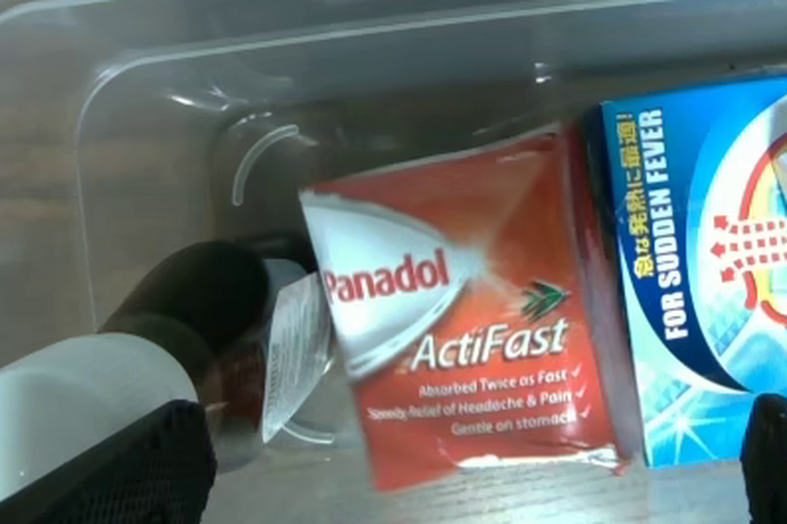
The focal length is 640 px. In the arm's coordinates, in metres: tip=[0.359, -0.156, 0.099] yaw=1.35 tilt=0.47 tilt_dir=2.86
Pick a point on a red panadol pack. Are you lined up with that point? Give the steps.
Red panadol pack: at (453, 236)
Where the gripper would land: (451, 342)
Error right in the picture ≈ 0.000 m
Error up in the picture ≈ 0.027 m
Picture right, in the arm's axes = (cos(yaw), sin(yaw)) = (cos(1.35), sin(1.35)) = (0.219, 0.976)
Picture up, in the arm's axes = (-sin(yaw), cos(yaw)) = (-0.976, 0.219)
Move = error right × picture right + error up × picture up = 0.000 × (0.219, 0.976) + 0.027 × (-0.976, 0.219) = (-0.026, 0.006) m
Target = tip + move = (0.359, -0.156) + (-0.026, 0.006) = (0.333, -0.150) m
Distance to move = √((-0.026)² + 0.006²) = 0.027 m
Lined up (within 0.02 m)? 0.027 ≥ 0.02, so no
